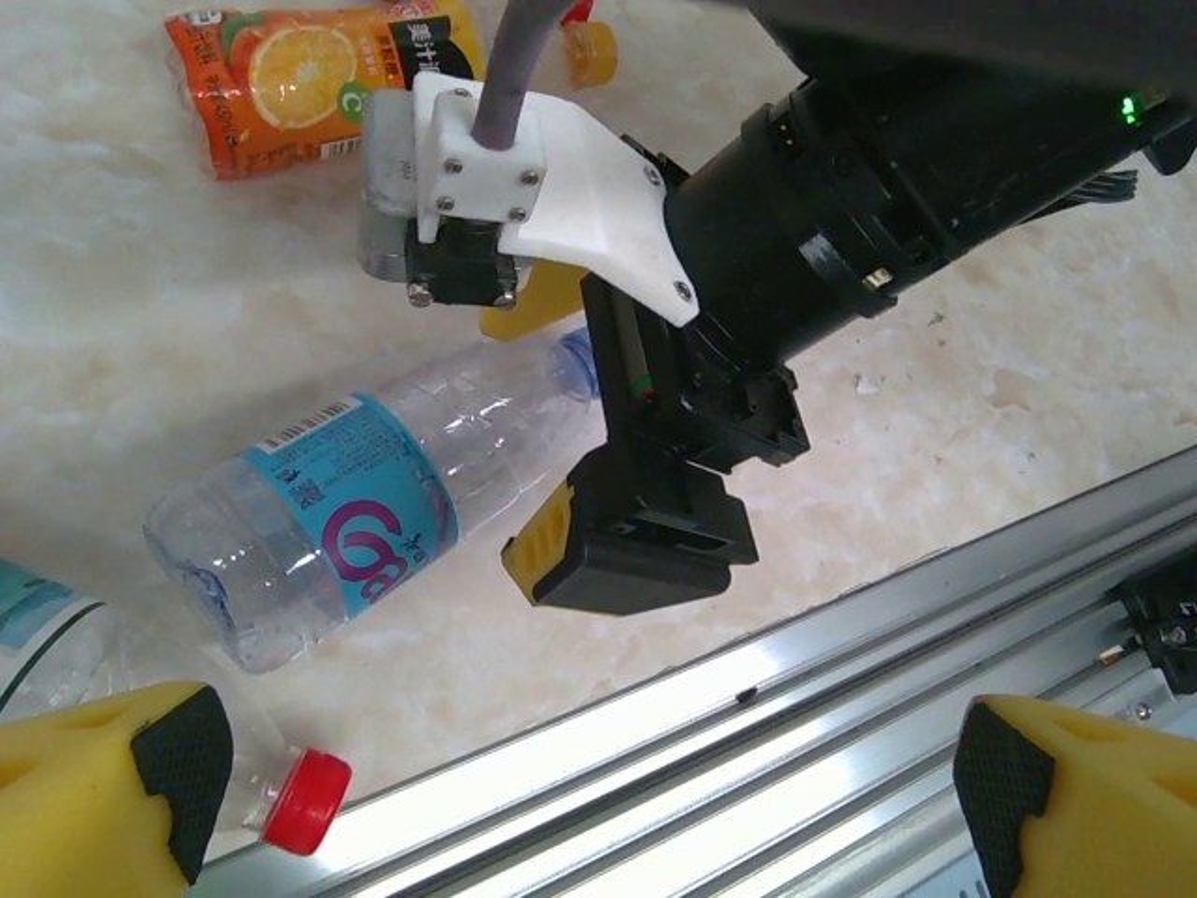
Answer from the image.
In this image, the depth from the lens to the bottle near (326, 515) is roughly 9.3 in.
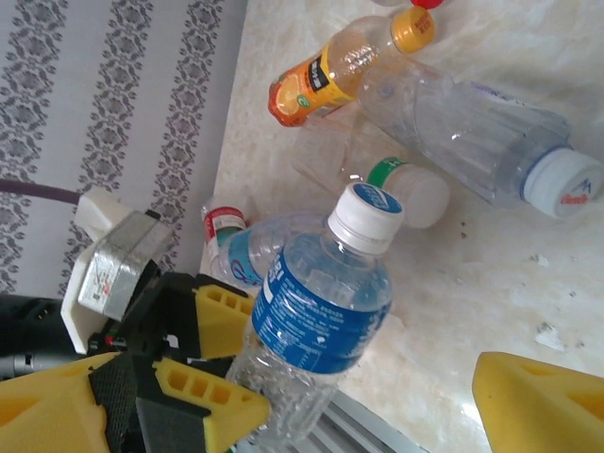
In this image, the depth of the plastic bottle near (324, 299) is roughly 6.5 in.
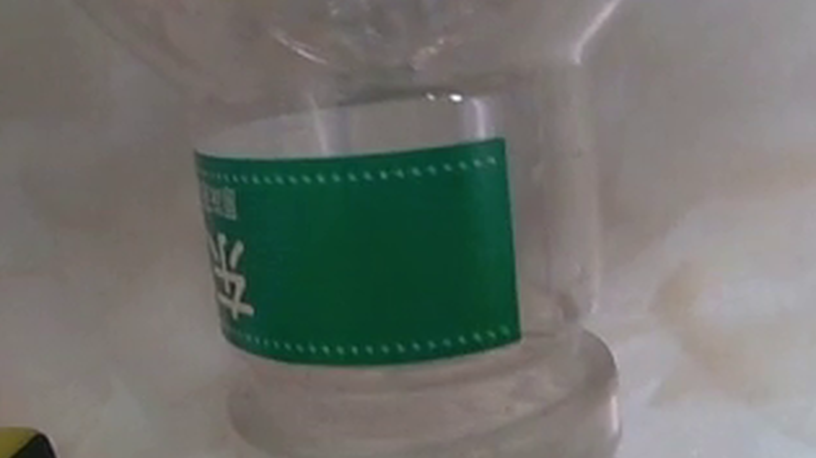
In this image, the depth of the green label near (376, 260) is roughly 3.4 in.
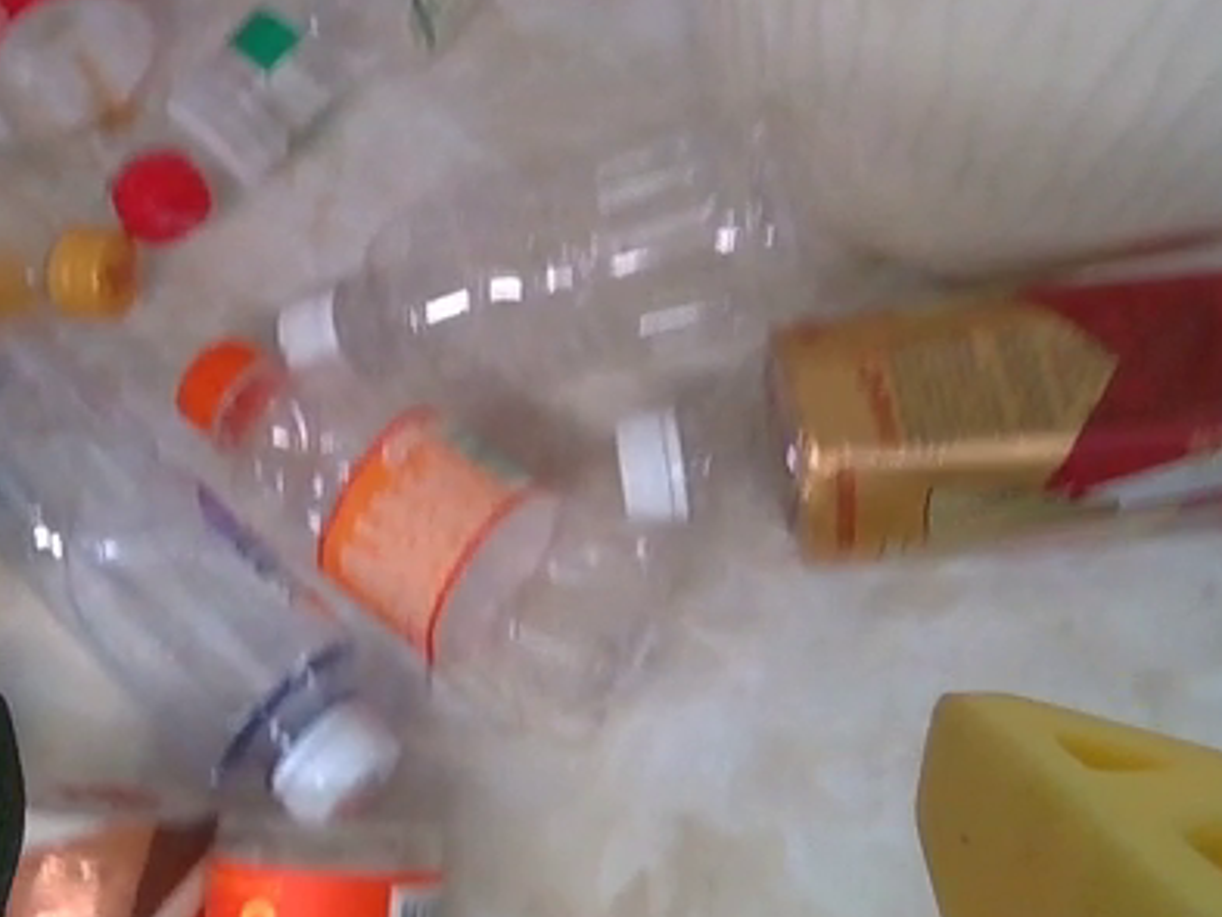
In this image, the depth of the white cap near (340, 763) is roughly 12.2 in.
